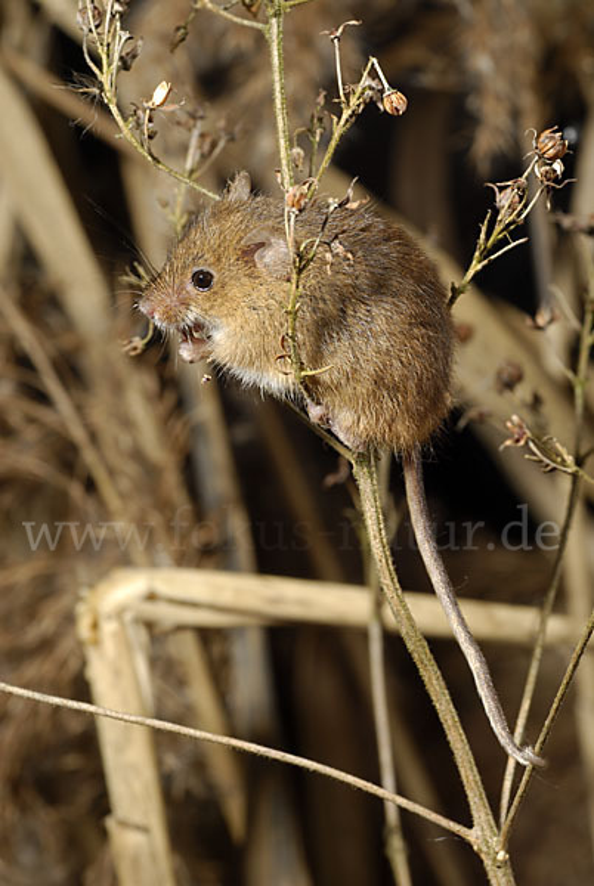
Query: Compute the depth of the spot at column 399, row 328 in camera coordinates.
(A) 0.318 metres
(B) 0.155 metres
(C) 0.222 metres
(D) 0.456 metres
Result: C
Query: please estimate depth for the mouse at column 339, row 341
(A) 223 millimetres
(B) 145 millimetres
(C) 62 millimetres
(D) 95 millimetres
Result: A
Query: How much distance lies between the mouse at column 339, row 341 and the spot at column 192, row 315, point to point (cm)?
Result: 2.7 centimetres
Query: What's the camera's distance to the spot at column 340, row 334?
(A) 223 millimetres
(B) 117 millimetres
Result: A
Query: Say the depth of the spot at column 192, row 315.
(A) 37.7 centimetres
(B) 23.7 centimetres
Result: B
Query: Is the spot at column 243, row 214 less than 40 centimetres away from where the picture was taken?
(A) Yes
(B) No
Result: A
